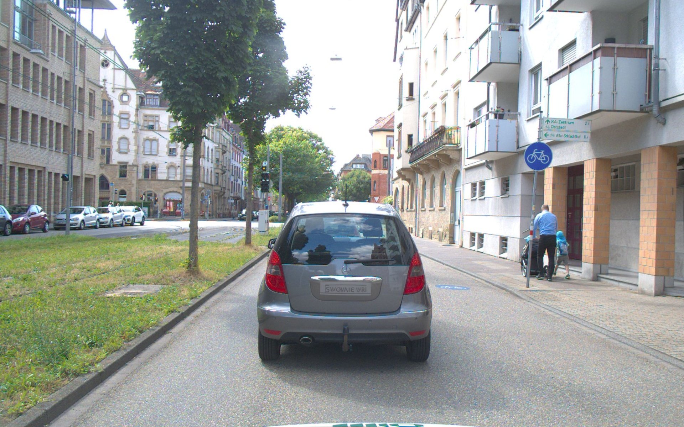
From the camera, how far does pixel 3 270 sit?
12.3m

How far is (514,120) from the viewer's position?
19212 mm

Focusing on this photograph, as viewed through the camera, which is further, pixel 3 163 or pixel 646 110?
pixel 3 163

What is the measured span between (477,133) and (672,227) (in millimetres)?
8573

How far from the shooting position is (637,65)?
37.7 feet

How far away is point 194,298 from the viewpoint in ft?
30.8

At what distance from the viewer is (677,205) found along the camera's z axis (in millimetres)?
12803

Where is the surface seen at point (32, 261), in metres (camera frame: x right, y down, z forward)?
(-7.97, 1.25, 14.57)

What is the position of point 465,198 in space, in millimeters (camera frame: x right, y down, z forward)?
(5415, -513, 26414)

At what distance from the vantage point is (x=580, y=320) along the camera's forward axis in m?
8.98

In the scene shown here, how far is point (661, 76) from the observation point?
1124 cm

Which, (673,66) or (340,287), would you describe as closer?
(340,287)

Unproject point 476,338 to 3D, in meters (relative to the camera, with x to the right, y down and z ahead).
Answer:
(1.61, 1.53, 7.19)

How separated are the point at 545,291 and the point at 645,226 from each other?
236 cm

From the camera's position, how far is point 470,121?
2194 centimetres

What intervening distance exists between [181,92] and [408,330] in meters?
7.54

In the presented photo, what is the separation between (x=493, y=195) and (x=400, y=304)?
1745cm

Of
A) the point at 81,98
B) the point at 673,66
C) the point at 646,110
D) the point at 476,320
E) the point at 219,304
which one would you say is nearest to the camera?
the point at 476,320

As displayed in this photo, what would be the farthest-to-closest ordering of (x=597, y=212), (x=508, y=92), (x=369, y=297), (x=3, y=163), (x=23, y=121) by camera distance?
1. (x=23, y=121)
2. (x=3, y=163)
3. (x=508, y=92)
4. (x=597, y=212)
5. (x=369, y=297)

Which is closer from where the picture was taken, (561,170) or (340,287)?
(340,287)

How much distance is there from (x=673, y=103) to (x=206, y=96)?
9.03 metres

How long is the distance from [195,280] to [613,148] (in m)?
9.58

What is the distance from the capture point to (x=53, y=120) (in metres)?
41.5
